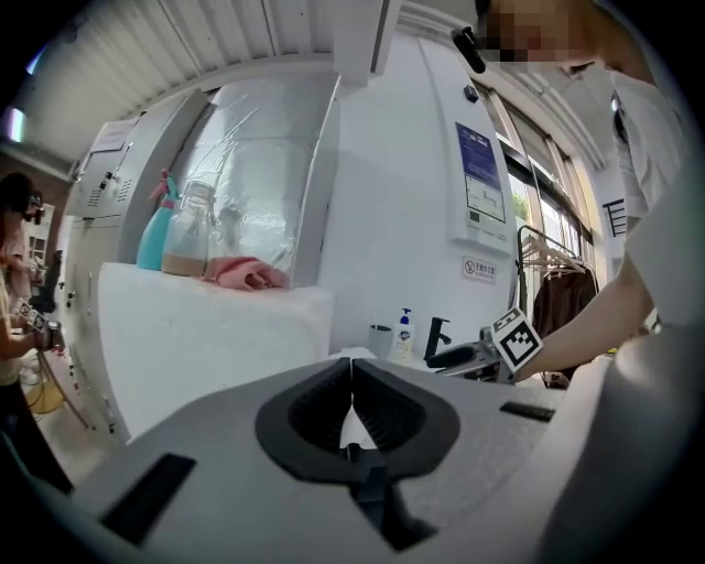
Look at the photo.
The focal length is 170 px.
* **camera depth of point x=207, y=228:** 254 mm
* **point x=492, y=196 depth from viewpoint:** 726 mm
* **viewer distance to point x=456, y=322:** 720 mm
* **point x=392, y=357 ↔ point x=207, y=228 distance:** 649 mm
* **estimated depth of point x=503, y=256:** 754 mm
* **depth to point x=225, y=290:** 171 mm
